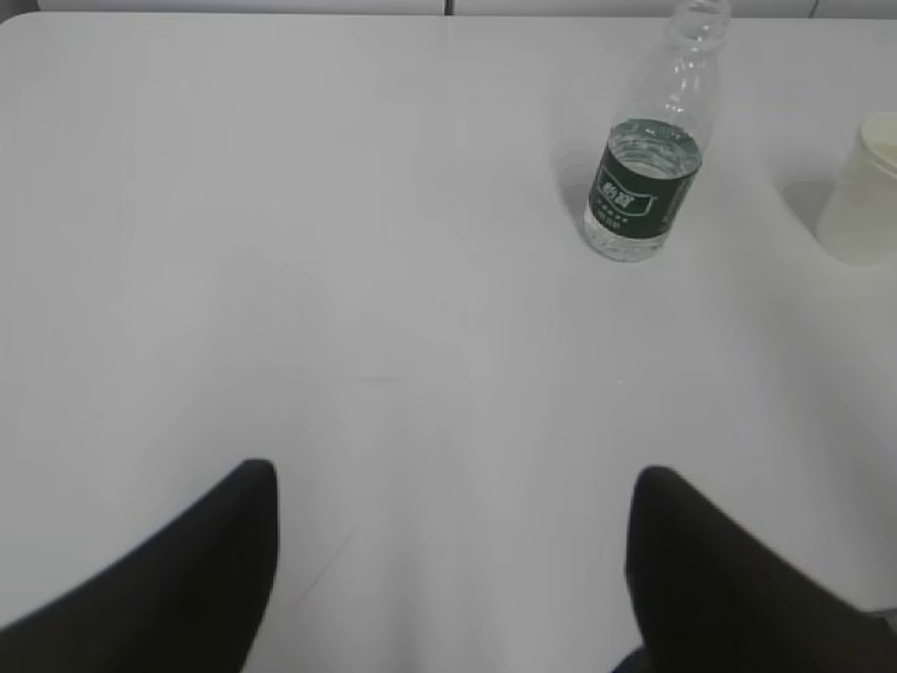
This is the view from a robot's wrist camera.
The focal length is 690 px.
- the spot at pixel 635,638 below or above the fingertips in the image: below
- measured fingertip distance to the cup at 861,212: 44 centimetres
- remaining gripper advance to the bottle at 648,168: 31 centimetres
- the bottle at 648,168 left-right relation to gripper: right
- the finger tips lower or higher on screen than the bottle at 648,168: lower
